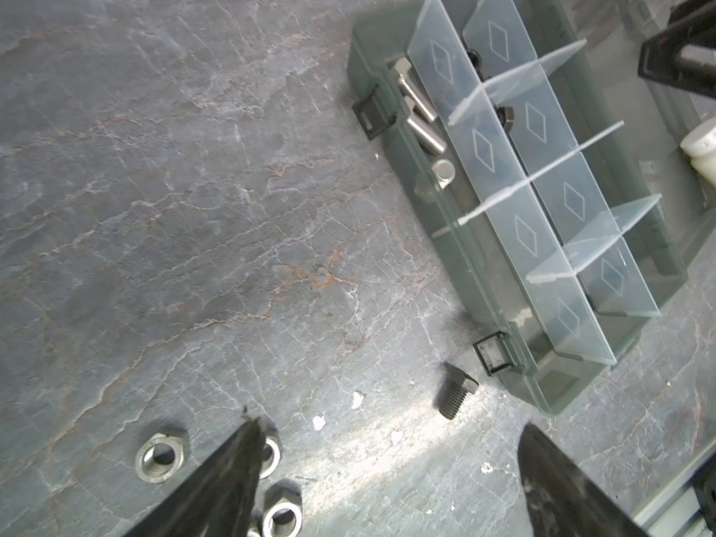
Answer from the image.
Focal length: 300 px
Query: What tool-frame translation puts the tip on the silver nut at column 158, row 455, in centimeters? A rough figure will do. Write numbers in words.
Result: left by fourteen centimetres, then down by nine centimetres, then forward by five centimetres
